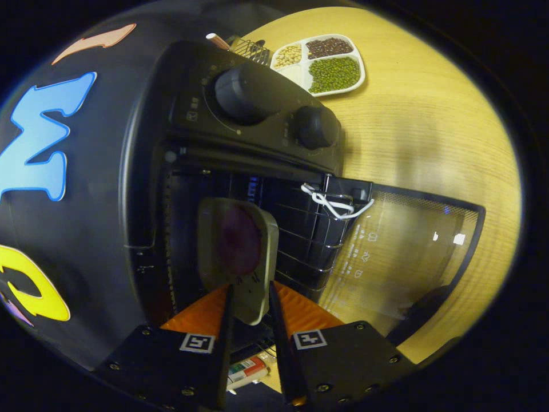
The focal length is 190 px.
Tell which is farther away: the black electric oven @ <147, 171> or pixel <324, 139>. pixel <324, 139>
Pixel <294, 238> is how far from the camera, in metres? 0.171 m
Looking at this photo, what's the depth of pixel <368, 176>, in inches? 6.8 in
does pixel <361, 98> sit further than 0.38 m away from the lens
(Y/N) N
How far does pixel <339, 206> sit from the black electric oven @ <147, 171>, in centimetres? 12.2 cm
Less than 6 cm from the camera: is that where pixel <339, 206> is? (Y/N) N
